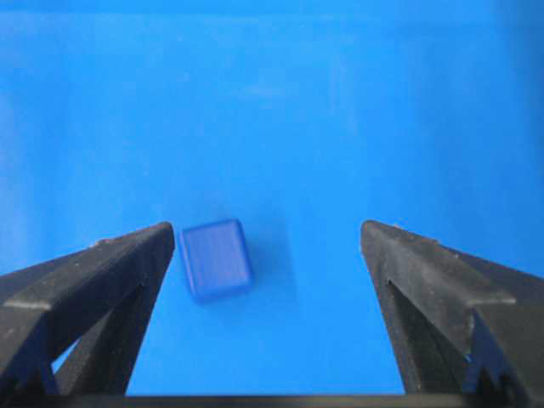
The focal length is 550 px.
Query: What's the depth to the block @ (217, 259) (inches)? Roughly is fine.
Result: Estimated at 13 inches.
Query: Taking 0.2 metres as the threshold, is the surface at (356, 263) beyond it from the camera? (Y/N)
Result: Y.
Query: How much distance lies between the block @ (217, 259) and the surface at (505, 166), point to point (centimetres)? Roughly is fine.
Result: I get 22 centimetres.
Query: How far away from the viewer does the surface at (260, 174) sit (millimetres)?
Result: I'd say 384 millimetres.
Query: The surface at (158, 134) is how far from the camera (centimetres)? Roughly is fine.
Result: 39 centimetres or so.
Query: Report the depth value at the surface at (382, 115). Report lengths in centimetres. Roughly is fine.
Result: Estimated at 40 centimetres.
